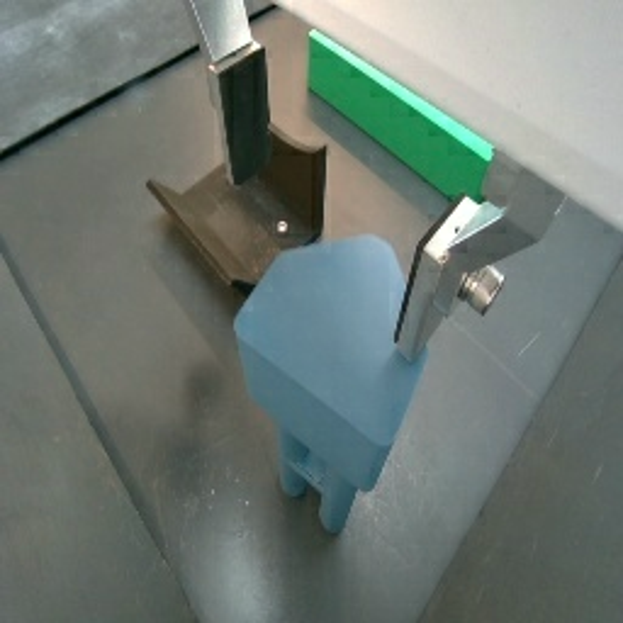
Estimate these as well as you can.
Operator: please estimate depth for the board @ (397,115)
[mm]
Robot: It's about 382 millimeters away.
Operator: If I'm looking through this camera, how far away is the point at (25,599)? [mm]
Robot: I'd estimate 176 millimeters.
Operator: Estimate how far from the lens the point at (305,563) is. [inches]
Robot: That's 9.3 inches.
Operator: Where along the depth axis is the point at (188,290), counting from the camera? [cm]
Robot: 32.8 centimeters or so.
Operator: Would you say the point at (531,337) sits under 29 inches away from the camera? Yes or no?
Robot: yes
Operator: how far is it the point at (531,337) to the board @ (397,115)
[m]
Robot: I'd say 0.202 meters.
